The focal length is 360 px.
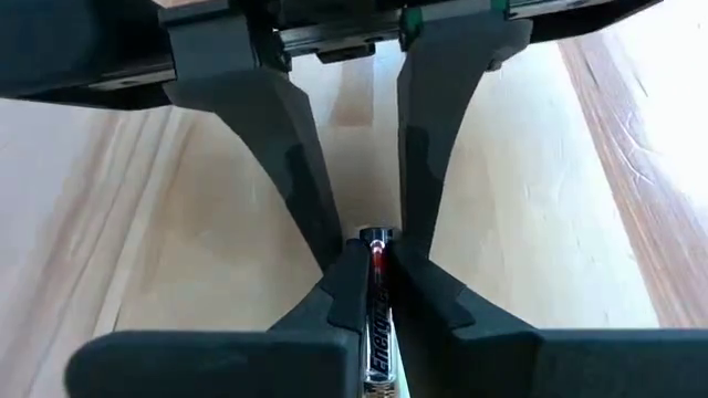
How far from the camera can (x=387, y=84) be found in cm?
16.9

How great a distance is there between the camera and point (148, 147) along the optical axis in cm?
16.1

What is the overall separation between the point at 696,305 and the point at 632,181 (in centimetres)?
4.7

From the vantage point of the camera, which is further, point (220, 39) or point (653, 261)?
point (653, 261)

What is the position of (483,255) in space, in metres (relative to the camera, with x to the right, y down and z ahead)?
(0.047, 0.020, 0.129)

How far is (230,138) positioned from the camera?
0.524ft

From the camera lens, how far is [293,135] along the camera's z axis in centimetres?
10.2

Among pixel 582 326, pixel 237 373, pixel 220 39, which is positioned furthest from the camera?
pixel 582 326

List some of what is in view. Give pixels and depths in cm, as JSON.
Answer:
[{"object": "black AA battery", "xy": [376, 321], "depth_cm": 10.0}]

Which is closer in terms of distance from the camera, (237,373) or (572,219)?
(237,373)

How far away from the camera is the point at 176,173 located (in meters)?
0.154

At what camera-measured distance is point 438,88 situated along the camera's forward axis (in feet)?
0.311

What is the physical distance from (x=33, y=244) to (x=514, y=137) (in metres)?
0.201

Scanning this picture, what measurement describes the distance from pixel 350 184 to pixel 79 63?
0.304 ft

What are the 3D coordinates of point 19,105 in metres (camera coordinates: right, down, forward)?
(-0.166, -0.047, 0.178)

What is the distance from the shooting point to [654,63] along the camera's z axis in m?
0.165

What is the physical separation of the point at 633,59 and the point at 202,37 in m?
0.188

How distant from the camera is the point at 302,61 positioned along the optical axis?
0.588 feet
